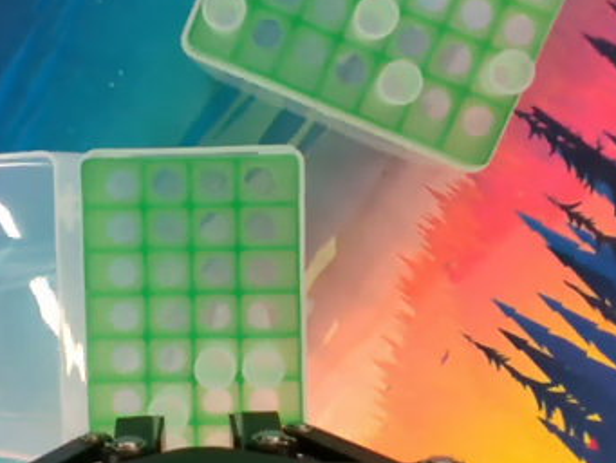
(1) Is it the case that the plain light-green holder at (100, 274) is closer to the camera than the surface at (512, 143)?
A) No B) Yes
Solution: B
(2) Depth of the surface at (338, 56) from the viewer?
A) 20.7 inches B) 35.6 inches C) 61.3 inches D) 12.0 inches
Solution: D
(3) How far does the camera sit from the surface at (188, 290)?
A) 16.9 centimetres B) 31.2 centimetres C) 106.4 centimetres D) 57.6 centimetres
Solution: B
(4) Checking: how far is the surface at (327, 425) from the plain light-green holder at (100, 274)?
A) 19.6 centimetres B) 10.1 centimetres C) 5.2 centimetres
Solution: A
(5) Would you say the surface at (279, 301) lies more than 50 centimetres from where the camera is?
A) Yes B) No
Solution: B
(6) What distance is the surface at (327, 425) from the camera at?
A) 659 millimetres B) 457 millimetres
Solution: B
